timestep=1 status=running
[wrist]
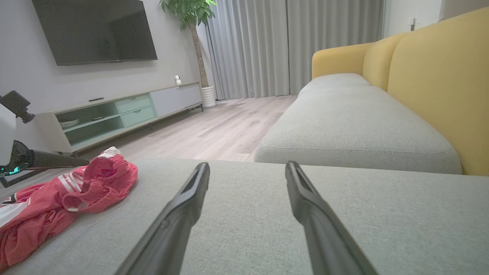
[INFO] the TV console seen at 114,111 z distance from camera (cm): 193.2
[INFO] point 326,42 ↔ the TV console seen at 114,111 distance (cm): 325.4
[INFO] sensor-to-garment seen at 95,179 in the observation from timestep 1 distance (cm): 35.4
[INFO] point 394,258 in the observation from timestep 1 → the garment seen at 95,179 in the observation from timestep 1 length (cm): 47.2
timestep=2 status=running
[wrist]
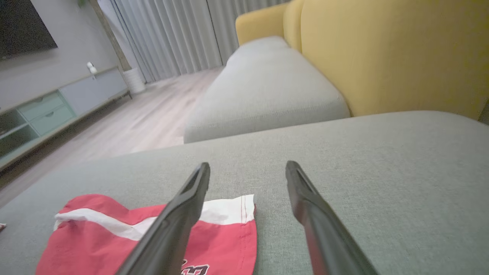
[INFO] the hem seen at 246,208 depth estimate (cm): 22.5
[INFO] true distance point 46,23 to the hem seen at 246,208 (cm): 336.9
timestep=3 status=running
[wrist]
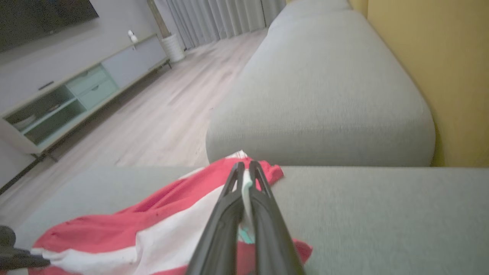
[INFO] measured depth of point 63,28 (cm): 180.5
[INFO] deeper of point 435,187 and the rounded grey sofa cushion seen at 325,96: rounded grey sofa cushion seen at 325,96
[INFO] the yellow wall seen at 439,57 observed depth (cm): 37.7
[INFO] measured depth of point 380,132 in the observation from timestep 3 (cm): 38.2
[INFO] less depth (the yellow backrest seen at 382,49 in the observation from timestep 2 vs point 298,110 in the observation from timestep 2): yellow backrest seen at 382,49 in the observation from timestep 2
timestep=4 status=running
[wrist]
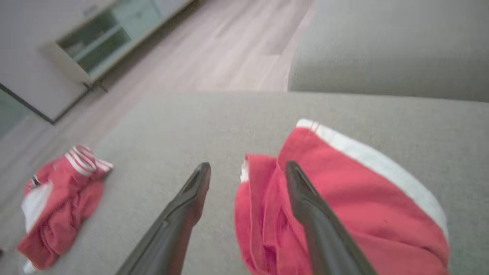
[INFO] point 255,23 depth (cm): 147.9
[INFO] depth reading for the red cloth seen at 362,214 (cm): 12.5
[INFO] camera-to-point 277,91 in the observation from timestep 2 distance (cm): 64.5
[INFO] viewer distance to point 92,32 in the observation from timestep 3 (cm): 214.6
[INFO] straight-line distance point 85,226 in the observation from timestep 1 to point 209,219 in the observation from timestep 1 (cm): 22.1
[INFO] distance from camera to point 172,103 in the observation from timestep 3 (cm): 175.9
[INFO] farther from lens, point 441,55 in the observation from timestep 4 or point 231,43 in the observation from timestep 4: point 231,43 in the observation from timestep 4
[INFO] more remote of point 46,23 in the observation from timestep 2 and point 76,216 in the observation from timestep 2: point 46,23 in the observation from timestep 2
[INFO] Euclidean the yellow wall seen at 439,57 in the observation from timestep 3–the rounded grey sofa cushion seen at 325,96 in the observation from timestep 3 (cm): 24.0
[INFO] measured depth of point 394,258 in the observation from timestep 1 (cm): 18.3
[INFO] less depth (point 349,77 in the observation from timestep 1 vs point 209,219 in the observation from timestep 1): point 209,219 in the observation from timestep 1
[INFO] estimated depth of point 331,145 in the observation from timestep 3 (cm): 41.9
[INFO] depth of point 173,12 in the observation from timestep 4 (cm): 200.5
